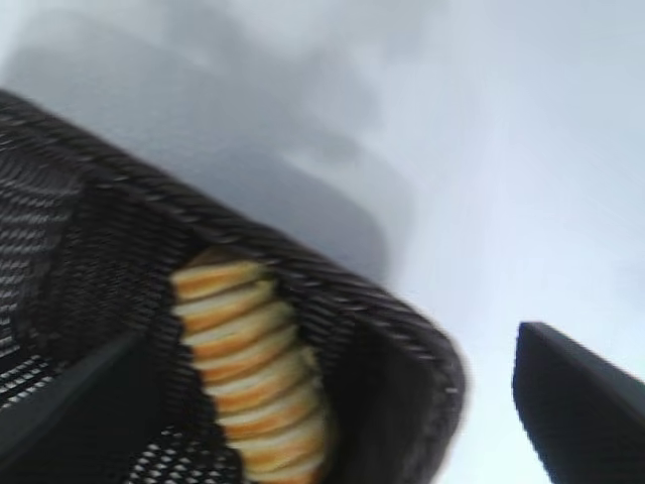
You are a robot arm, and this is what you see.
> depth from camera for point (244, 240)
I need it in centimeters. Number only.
22.4
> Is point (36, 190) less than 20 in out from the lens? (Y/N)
Y
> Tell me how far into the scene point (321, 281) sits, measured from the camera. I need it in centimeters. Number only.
21.9
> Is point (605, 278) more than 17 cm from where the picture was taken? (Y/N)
Y
